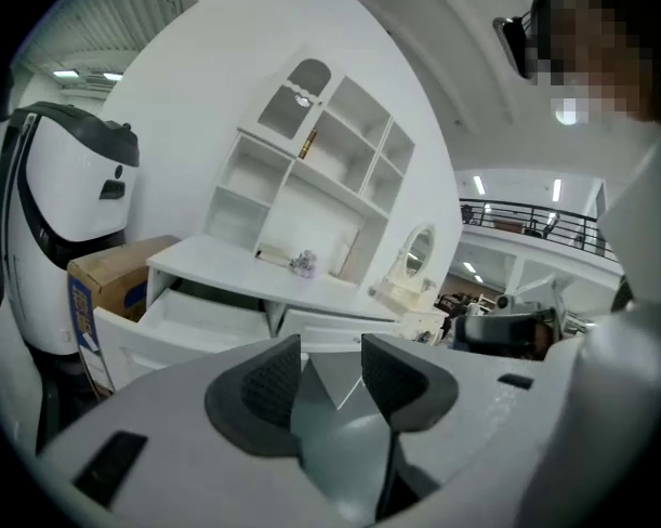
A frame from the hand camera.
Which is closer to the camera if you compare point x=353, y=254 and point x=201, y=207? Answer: Point x=201, y=207
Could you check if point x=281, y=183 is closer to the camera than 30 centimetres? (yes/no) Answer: No
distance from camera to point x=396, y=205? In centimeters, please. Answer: 103 centimetres
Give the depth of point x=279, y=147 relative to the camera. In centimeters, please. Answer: 62 centimetres
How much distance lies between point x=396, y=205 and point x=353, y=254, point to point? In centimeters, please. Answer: 46 centimetres
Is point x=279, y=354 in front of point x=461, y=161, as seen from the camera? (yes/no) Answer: Yes
